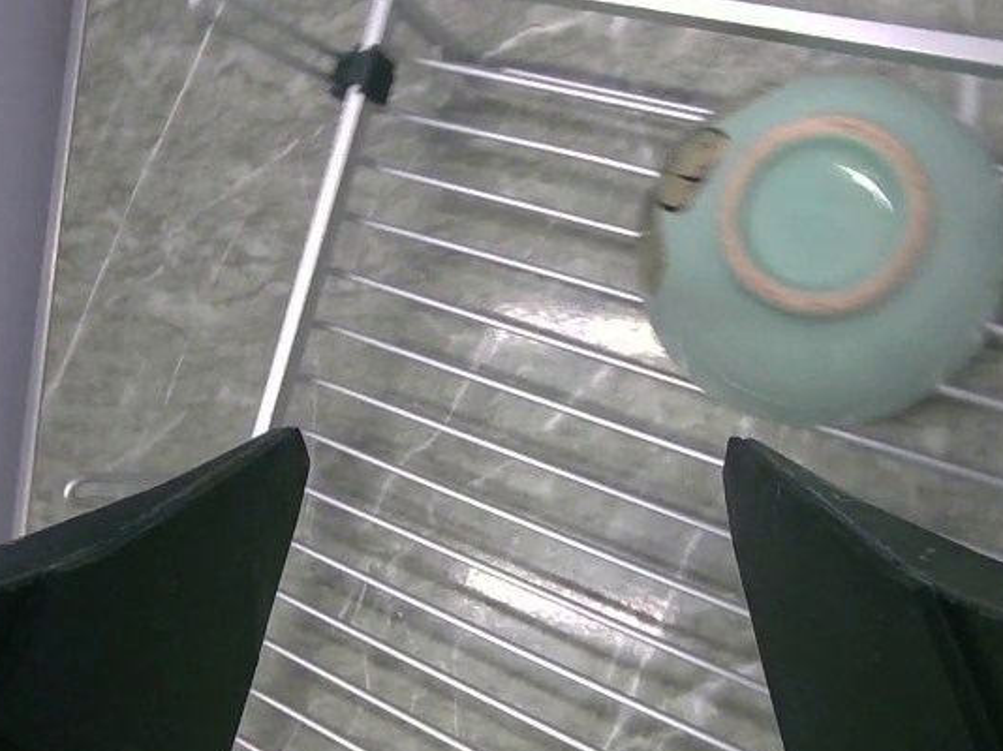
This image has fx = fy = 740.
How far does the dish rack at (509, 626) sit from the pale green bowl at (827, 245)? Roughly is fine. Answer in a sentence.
They're about 22 cm apart.

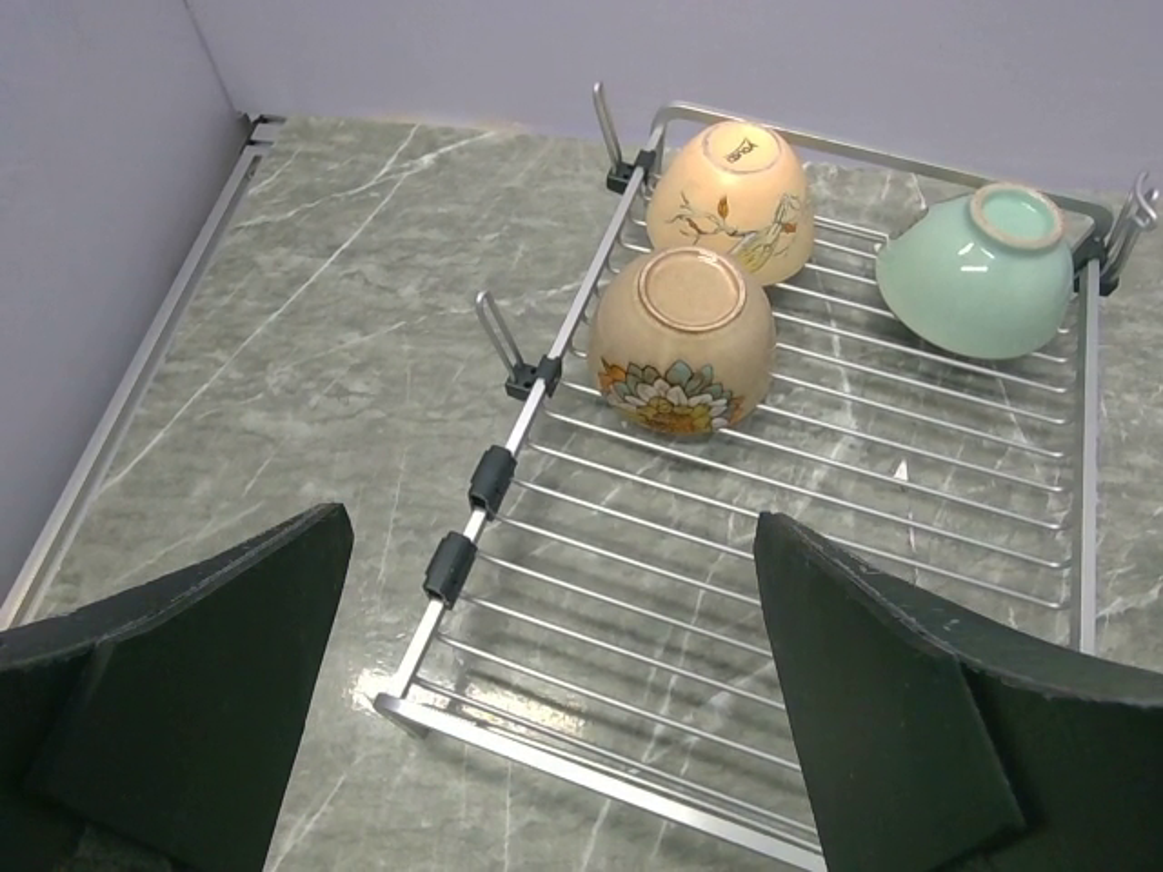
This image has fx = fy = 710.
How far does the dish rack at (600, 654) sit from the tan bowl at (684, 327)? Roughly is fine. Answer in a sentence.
They're about 18 cm apart.

